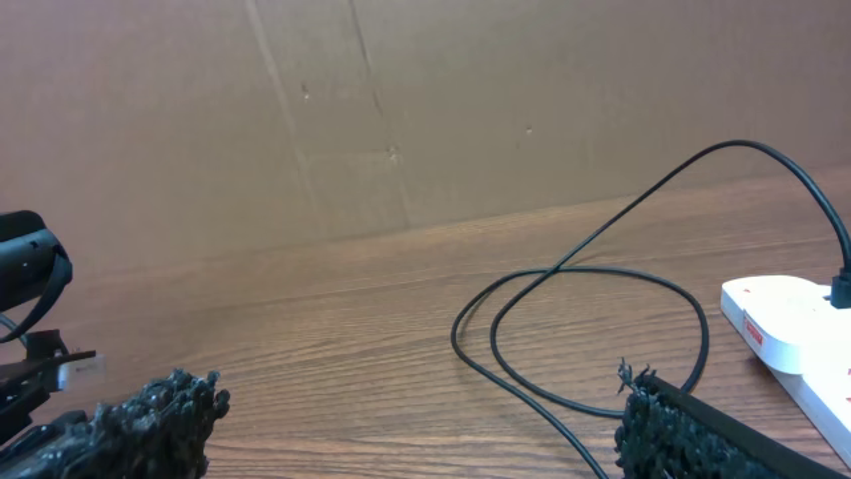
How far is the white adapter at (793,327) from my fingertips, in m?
From the fingertips, the distance to the white adapter at (793,327) comes to 0.289 m.
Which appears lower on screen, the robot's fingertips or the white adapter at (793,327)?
The robot's fingertips are lower in the camera image.
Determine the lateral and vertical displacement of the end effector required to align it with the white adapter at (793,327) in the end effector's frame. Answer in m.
The sideways and vertical offset from the gripper's axis to the white adapter at (793,327) is 0.231 m right and 0.091 m down.
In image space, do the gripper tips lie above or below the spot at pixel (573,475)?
The gripper tips appear above the spot at pixel (573,475) in the 2D image.
